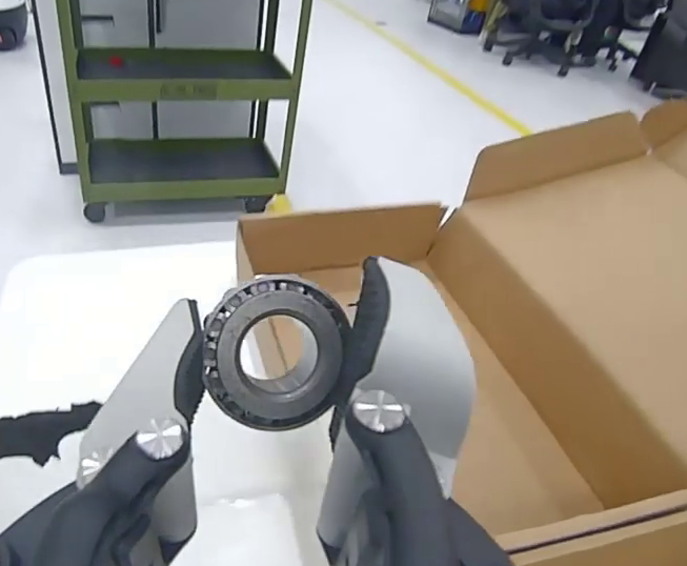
In terms of distance to the camera, between the tapered roller bearing at pixel (269, 402) and the point at (552, 364) the larger belongs to the point at (552, 364).
The range from the camera to the point at (618, 351) is 38.0 cm.
Given the point at (243, 261) and the point at (432, 164), the farther one from the lens is the point at (432, 164).
The point at (557, 424) has a depth from the camera of 39.4 cm.
Measured from the camera, the point at (561, 356) is 39.9 cm away.
The picture puts the point at (6, 89) at a depth of 222.6 cm.
